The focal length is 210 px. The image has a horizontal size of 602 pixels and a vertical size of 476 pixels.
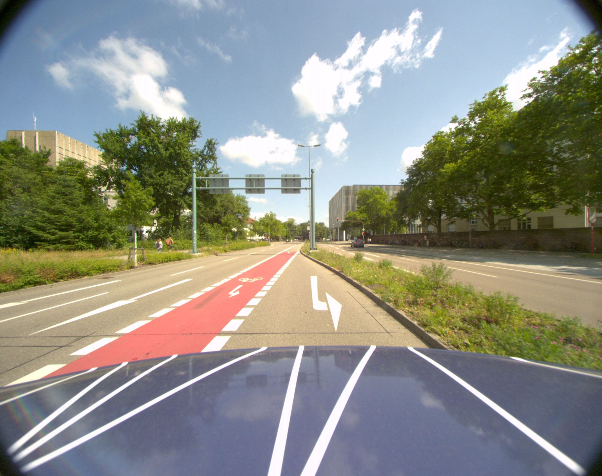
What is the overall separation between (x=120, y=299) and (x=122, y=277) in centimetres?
519

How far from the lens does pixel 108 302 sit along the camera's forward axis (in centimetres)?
614

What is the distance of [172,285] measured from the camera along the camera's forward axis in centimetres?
819

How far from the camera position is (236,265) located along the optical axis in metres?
13.7

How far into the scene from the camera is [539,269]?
1173 centimetres

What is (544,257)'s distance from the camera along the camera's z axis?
15.6 m

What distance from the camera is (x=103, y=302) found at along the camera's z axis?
608 centimetres

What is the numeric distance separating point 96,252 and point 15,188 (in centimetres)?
1071

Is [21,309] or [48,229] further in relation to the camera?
[48,229]

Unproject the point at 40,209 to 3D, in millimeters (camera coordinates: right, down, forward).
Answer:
(-23889, -2825, 19260)

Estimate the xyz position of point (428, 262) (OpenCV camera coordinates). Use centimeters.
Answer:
(863, 151, 1449)

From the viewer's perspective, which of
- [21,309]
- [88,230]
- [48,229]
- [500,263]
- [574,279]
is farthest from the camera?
[88,230]

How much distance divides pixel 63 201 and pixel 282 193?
18.7 metres

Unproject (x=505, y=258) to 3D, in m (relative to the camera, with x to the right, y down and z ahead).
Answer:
(15.78, 1.40, 16.45)

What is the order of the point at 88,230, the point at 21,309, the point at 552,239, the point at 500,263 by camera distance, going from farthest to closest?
the point at 552,239 → the point at 88,230 → the point at 500,263 → the point at 21,309

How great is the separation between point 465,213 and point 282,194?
995 inches

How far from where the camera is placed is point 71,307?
567 cm

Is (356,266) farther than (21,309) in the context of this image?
Yes

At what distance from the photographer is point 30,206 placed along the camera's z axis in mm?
19083

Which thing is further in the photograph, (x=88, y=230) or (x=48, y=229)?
(x=88, y=230)

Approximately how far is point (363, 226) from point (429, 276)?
51.3m

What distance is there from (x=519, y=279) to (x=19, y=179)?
126ft

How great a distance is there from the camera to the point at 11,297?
666cm
